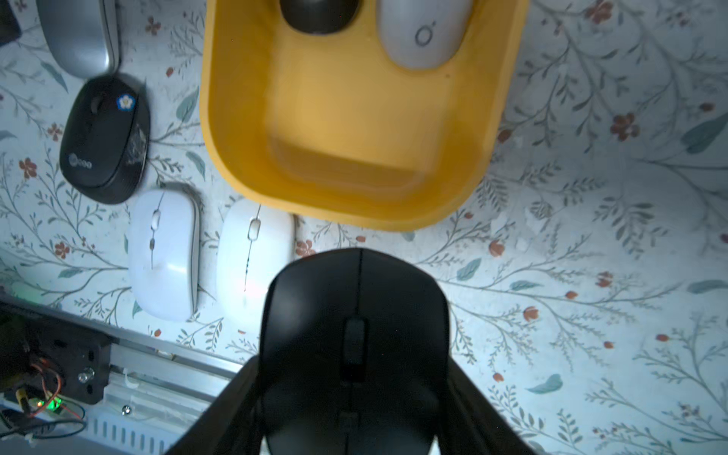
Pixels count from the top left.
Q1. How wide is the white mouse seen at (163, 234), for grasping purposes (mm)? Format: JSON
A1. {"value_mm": 57}

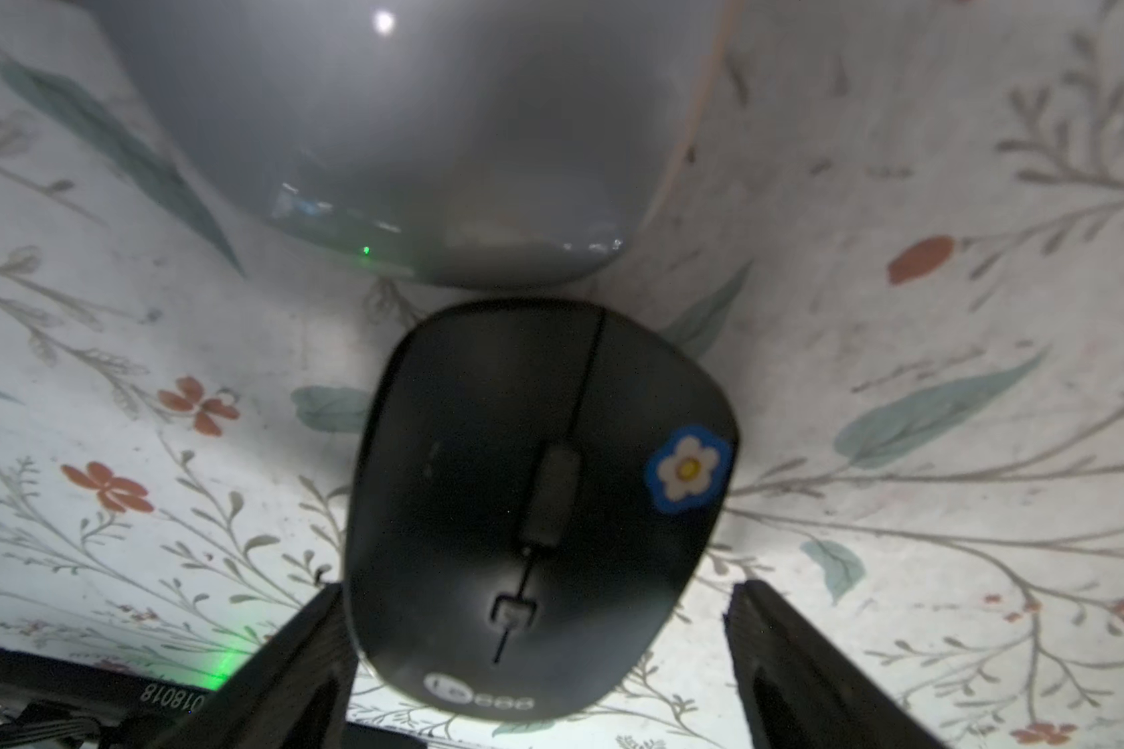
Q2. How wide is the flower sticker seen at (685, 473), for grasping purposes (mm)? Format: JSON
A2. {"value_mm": 14}

